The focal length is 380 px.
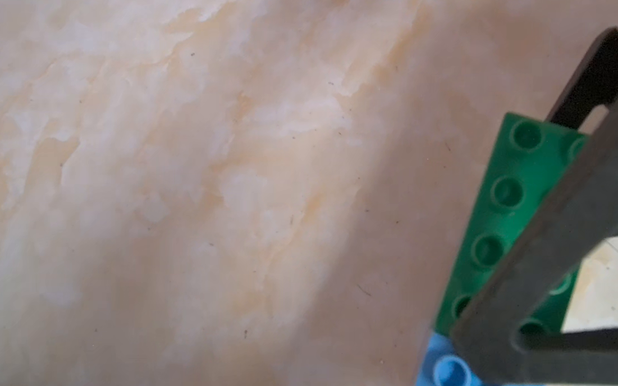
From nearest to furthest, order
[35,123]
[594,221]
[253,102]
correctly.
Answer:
1. [594,221]
2. [253,102]
3. [35,123]

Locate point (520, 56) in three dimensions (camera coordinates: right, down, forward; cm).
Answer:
(11.4, -6.8, 19.4)

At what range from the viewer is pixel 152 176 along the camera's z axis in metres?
0.235

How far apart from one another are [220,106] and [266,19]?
5.9 cm

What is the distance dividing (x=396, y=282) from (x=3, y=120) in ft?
0.878

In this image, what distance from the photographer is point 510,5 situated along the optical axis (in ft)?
0.670

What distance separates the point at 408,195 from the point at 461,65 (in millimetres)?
75

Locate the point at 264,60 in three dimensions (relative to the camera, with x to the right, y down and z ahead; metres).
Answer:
(-0.024, -0.072, 0.238)

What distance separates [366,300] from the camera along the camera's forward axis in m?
0.179

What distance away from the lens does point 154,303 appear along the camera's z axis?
0.692 ft

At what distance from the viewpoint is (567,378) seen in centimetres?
7.2

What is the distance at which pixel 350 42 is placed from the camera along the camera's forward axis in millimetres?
225

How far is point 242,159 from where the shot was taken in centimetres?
22.2

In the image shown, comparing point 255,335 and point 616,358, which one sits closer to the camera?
point 616,358

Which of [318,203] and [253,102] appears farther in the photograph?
[253,102]

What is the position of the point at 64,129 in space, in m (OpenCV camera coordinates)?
(-0.146, -0.035, 0.263)

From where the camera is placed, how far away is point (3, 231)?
25.2cm

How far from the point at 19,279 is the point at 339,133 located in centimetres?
19.7

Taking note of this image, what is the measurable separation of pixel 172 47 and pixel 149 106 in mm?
39

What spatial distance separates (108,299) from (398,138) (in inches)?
6.92

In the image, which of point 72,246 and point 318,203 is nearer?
point 318,203

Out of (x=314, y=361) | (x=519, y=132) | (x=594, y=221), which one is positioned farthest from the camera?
(x=314, y=361)

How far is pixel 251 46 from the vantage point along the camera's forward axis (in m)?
0.244
